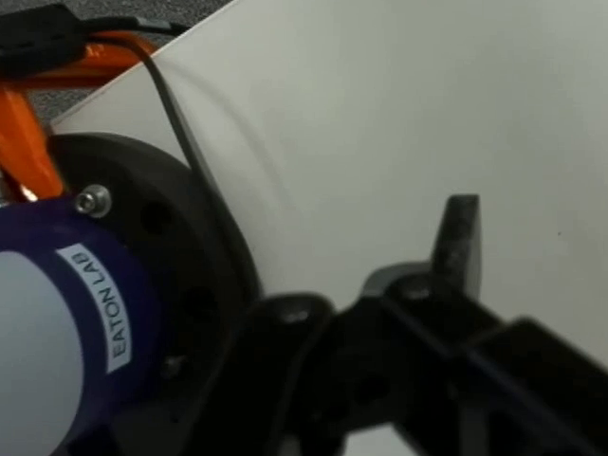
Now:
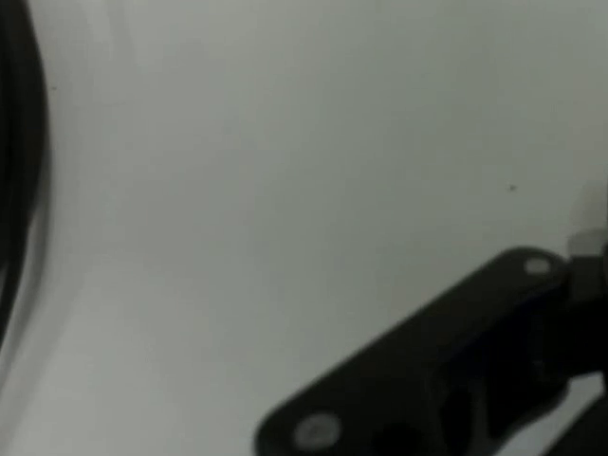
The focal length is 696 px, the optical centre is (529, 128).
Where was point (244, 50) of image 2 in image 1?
[366, 193]
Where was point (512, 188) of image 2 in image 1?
[559, 232]
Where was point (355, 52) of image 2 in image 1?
[435, 175]
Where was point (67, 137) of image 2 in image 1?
[272, 278]
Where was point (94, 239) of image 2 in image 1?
hidden
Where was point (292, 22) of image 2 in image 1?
[391, 167]
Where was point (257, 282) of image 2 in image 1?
hidden
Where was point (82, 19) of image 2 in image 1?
[262, 202]
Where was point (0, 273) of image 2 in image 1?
hidden
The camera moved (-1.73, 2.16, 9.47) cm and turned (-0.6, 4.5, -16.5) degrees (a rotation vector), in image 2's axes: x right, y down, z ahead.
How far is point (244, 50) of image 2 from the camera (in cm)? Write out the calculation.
Match in image 1: (366, 193)
Lens distortion: small
Corrected for the turn = (366, 193) rotated by (0.6, -4.5, 16.5) degrees = (297, 129)
Disparity in y = 129 − 50 = 79 px
Pixels from centre = 129 − 128 = 1 px
Depth = (focal length × move down − pixels from centre × move ahead) ÷ disparity = (696 × 2.16 − 1 × 9.47) ÷ 79 = (1503.36 − 9.47) ÷ 79 = 1493.89 ÷ 79 = 18.9 cm
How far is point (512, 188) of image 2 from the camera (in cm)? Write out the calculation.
Match in image 1: (559, 232)
Lens distortion: small
Corrected for the turn = (559, 232) rotated by (0.6, -4.5, 16.5) degrees = (475, 221)
Disparity in x = 475 − 512 = -37 px
Pixels from centre = 475 − 529 = -54 px
Depth = (focal length × move right − pixels from centre × move ahead) ÷ disparity = (696 × (-1.73) − (-54) × 9.47) ÷ (-37) = (-1204.08 − (-511.38)) ÷ (-37) = -692.7 ÷ (-37) = 18.7 cm
